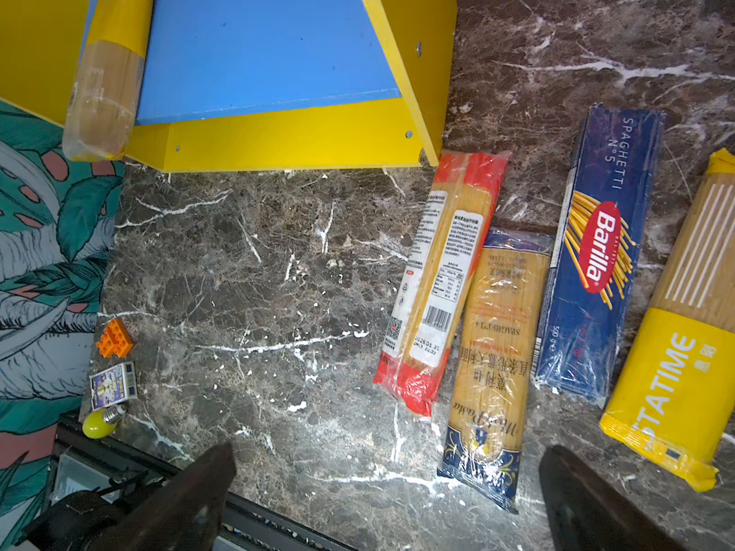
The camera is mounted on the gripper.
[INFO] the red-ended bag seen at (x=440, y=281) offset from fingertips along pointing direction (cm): 24.4
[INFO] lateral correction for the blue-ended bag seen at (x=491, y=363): right
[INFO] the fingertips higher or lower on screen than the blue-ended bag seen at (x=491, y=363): lower
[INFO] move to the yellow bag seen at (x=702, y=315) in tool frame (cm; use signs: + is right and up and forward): [+28.5, -5.8, +17.0]
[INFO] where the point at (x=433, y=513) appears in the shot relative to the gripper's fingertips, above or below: below
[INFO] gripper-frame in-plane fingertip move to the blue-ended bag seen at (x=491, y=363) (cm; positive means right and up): [+11.3, -12.7]
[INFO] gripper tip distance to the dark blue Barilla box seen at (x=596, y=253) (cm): 29.1
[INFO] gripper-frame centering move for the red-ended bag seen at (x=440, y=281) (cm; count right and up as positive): [+6.4, -6.2]
